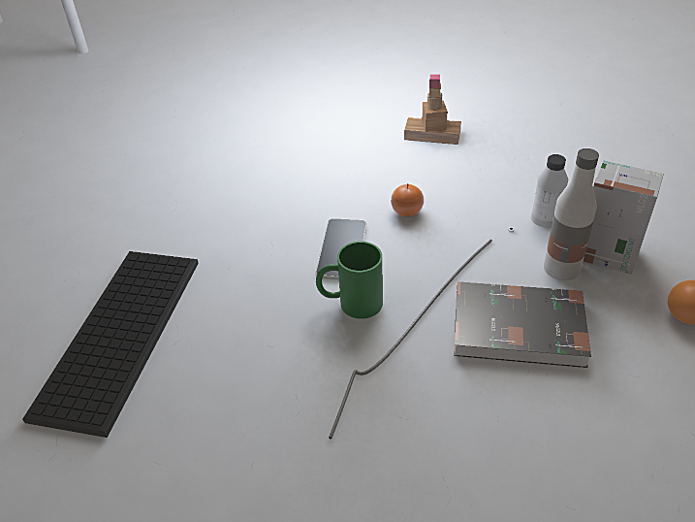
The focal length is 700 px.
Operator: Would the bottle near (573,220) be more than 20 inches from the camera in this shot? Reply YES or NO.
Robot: YES
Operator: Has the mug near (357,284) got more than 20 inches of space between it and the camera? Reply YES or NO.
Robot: YES
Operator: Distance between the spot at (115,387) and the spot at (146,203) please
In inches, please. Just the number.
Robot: 18.0
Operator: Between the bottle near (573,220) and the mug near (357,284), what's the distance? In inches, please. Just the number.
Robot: 13.6
